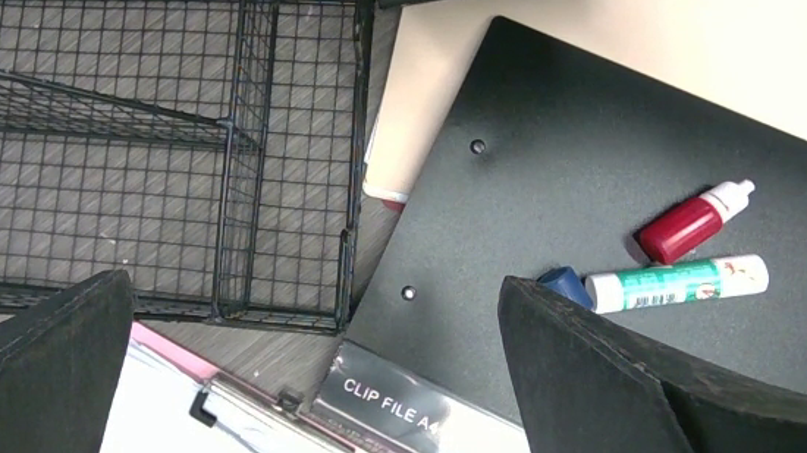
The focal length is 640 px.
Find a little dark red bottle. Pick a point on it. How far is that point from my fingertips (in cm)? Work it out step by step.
Where the fingertips would meet: at (310, 286), depth ≈ 14.9 cm
Little dark red bottle: at (684, 227), depth ≈ 31.1 cm
Forward = object depth - fingertip depth = 31.1 - 14.9 = 16.2 cm
Right of the fingertips ≈ 18.1 cm
Down from the fingertips ≈ -0.9 cm
Straight-line distance = sqrt(forward^2 + right^2 + down^2) = sqrt(16.2^2 + 18.1^2 + (-0.9)^2) = 24.3 cm
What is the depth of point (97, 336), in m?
0.127
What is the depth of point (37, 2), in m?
0.402
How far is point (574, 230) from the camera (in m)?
0.333
